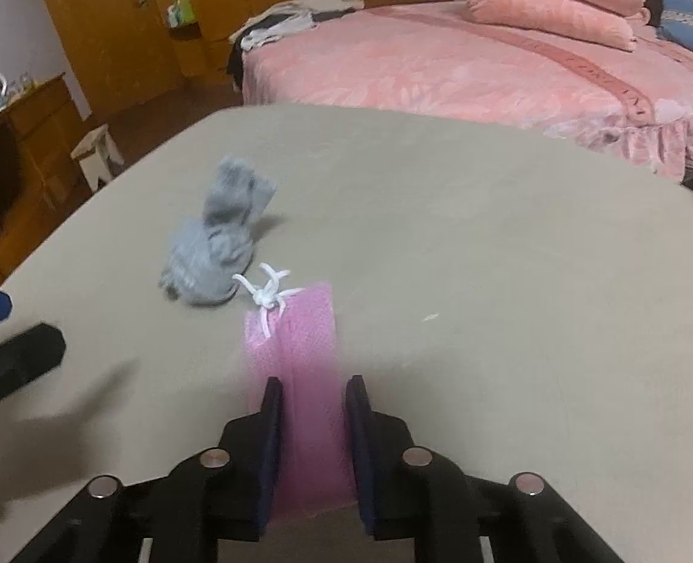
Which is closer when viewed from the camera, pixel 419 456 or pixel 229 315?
pixel 419 456

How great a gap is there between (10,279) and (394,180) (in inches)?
14.97

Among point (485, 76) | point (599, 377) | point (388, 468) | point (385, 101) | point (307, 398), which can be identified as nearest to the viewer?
point (388, 468)

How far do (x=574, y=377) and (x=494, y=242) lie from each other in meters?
0.091

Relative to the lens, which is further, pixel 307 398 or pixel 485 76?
pixel 485 76

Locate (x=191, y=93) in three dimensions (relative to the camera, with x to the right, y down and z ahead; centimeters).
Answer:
(-125.3, -158.1, 262.6)

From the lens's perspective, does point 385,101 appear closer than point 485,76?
Yes

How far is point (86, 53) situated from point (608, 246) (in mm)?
3862

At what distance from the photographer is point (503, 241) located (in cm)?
20.2

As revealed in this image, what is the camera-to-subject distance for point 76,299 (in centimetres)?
22.2

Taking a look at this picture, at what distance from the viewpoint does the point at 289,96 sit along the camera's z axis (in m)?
0.593

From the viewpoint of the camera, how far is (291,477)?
0.335 feet

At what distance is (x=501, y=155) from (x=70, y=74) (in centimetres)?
381.1

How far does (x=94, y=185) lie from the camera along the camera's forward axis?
5.232 feet

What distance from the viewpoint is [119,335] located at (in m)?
0.192

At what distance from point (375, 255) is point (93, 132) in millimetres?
2109

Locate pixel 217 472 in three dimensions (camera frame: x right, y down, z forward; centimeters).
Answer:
(-2.7, 4.1, 6.9)

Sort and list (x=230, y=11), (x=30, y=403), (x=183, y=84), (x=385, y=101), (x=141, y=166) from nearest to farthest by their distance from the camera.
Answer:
(x=30, y=403), (x=141, y=166), (x=385, y=101), (x=230, y=11), (x=183, y=84)

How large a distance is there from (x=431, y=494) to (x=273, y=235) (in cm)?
19.4

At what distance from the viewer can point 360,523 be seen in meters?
0.113

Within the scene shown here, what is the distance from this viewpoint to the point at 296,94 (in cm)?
58.0

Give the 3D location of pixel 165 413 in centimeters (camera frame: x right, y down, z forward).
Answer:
(-8.5, 6.2, 15.3)

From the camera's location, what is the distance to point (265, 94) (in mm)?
781
